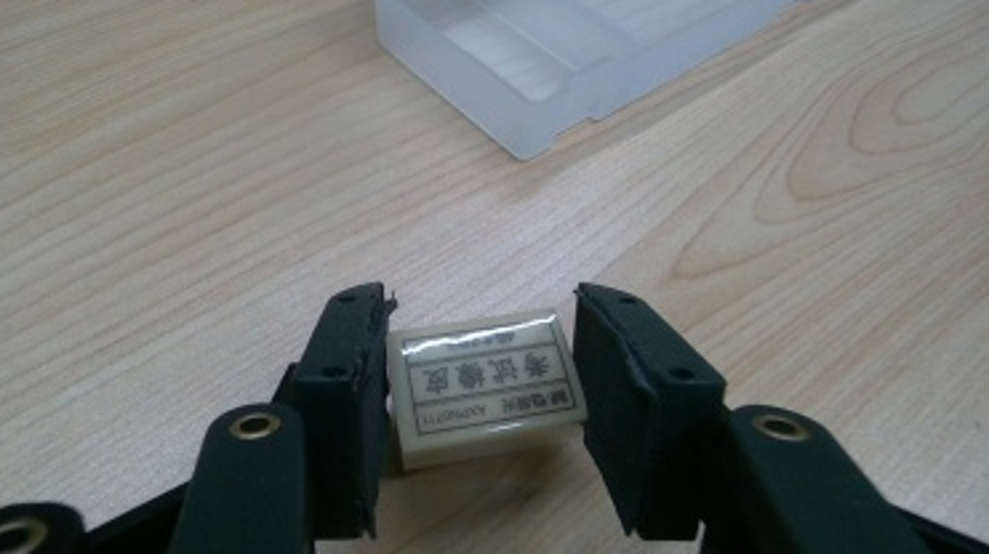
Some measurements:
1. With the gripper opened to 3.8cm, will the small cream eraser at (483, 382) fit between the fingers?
Yes.
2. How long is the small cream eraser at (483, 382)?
Somewhere around 2.9cm.
